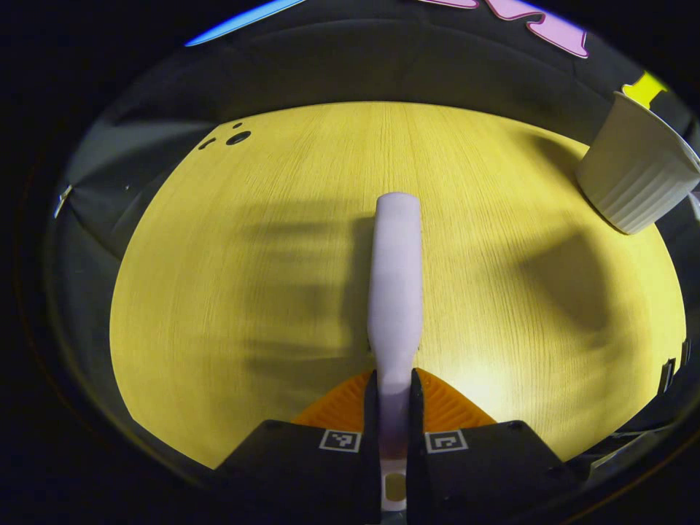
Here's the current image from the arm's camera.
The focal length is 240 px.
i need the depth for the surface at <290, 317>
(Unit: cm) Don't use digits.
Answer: Twenty-one centimetres
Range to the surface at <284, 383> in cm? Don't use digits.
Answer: Eighteen centimetres
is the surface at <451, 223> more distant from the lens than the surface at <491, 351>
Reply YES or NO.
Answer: YES
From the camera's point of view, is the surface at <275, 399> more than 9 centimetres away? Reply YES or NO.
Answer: YES
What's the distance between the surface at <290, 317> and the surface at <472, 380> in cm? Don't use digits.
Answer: Eighteen centimetres
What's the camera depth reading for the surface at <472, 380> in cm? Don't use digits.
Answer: Sixteen centimetres
